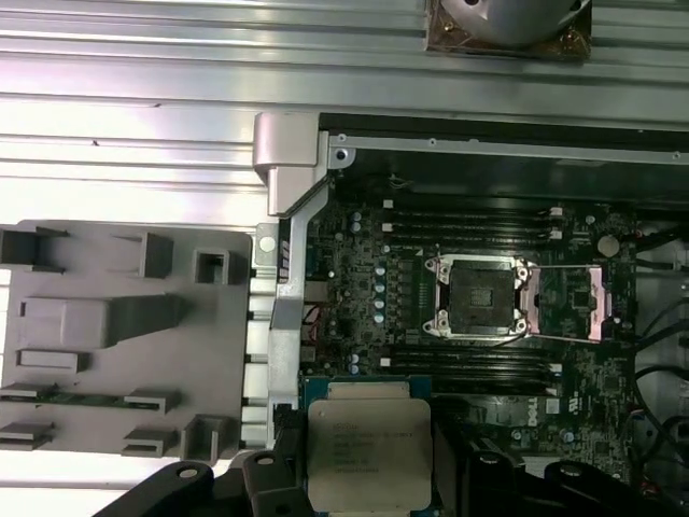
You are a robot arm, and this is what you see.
1. Need depth of the point at (582,460) from the camera.
1. 37.9 centimeters
2. 20.3 centimeters
3. 70.7 centimeters
1
2. Measure the slatted table at pixel (108,129) to the point at (582,460), straight line.
1. 53.4 centimeters
2. 31.9 centimeters
1
3. Which is nearer to us in this shot, the point at (455,124) or the slatted table at pixel (108,129)?
1. the point at (455,124)
2. the slatted table at pixel (108,129)
1
4. Given 55 centimeters, is the point at (31,433) nearer the camera than that?
1. No
2. Yes
2
